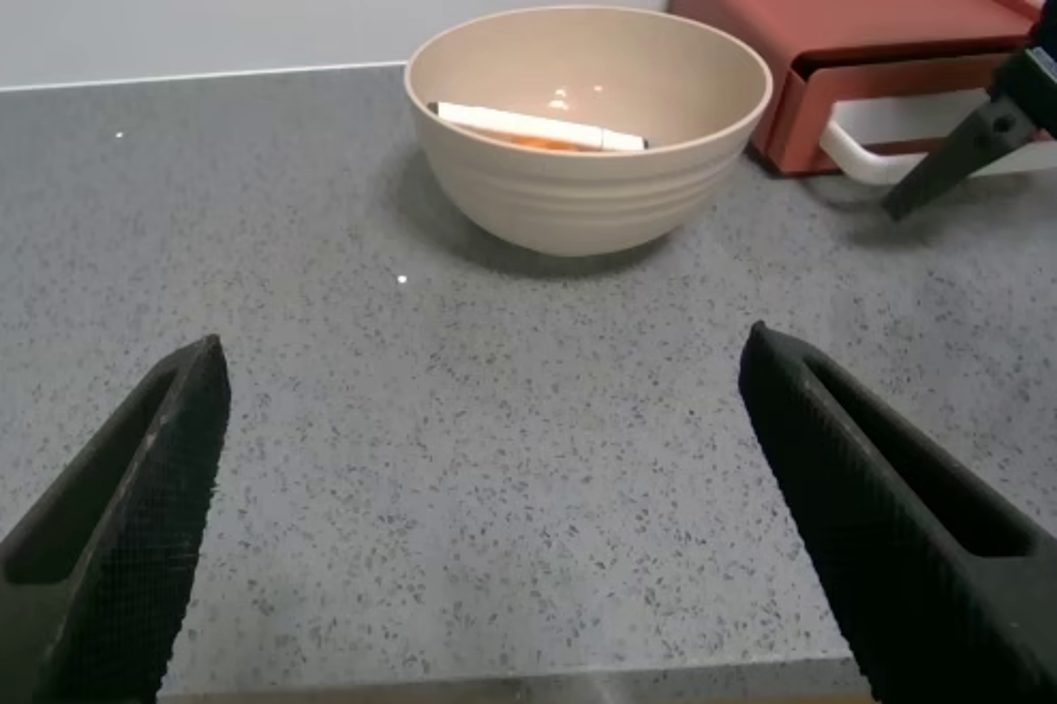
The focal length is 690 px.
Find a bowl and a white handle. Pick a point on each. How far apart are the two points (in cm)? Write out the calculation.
Bowl: pixel (630, 71), depth ≈ 44.6 cm
White handle: pixel (901, 118), depth ≈ 45.4 cm
Gap across the image ≈ 18.5 cm
Depth gap = 45.4 - 44.6 = 0.8 cm
Straight-line distance = √(gap across the image² + depth gap²) = √(18.5² + 0.8²) = 18.5 cm
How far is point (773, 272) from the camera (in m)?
0.401
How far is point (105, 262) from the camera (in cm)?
43.6
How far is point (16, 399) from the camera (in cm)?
35.6
